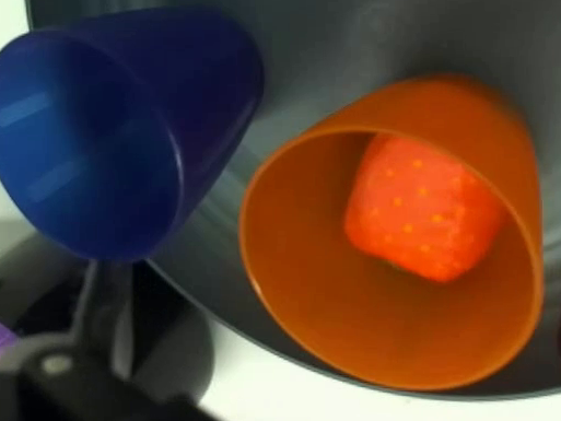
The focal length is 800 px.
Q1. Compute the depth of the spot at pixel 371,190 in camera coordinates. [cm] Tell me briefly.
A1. It's about 23.5 centimeters away.

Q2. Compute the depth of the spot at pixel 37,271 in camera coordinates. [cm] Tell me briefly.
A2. It's about 33.0 centimeters away.

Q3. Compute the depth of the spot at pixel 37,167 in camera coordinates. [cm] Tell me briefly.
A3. It's about 27.3 centimeters away.

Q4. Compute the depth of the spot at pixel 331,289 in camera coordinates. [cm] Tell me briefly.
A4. It's about 24.5 centimeters away.

